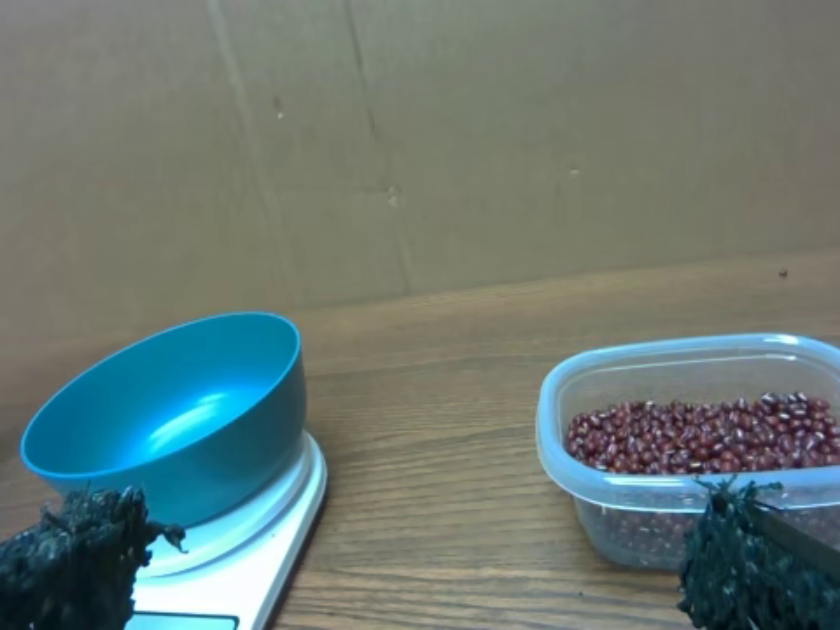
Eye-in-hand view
<question>From the wrist cam's point of view, where is the white scale located at 210,587 relative to the gripper's aim, horizontally and vertically? I need it in centimeters. Return JSON. Count right and up as positive.</question>
<answer>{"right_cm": -11.5, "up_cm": -18.6}</answer>
<question>Measure the sideways offset of the blue bowl located at 175,422 from the jaws. I need it in centimeters. Return JSON. Use signs: + is right.</question>
<answer>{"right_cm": -18.1}</answer>
<question>Looking at this photo, what's the depth of the white scale located at 210,587? I need it in centimeters. Return JSON.</question>
<answer>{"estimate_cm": 30.0}</answer>
<question>How far in front of the end effector tip, along its axis, is the blue bowl located at 175,422? I need it in centimeters. Return JSON.</question>
<answer>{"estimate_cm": 26.4}</answer>
